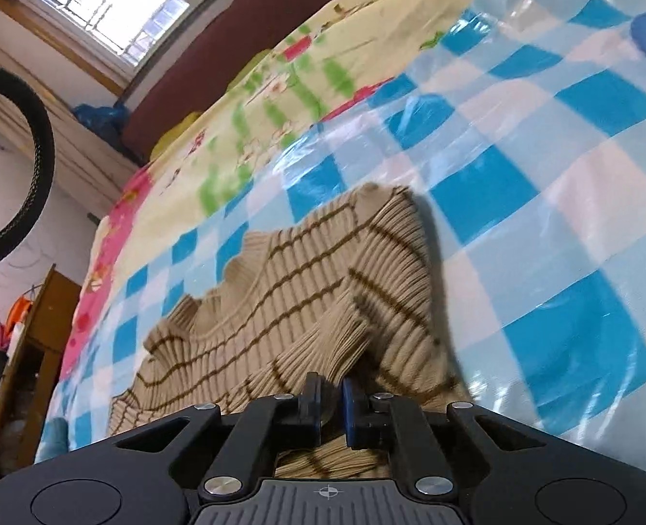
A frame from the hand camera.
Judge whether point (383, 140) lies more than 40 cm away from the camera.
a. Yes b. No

b.

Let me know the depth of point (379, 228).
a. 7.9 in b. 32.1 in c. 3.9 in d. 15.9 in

a.

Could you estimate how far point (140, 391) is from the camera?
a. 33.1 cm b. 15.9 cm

a.

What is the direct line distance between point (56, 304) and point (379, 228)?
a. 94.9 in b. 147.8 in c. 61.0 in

c.

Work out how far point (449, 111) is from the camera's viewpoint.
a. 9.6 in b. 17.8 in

a.

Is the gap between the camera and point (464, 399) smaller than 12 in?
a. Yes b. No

a.

